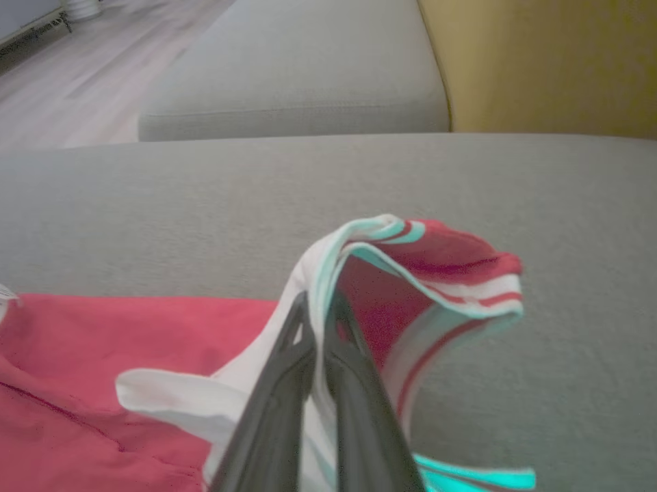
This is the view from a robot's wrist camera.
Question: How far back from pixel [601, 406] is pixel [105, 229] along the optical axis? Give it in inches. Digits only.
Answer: 5.1

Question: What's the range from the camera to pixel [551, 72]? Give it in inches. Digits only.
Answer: 17.3

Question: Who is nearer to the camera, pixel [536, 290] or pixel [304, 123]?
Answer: pixel [536, 290]

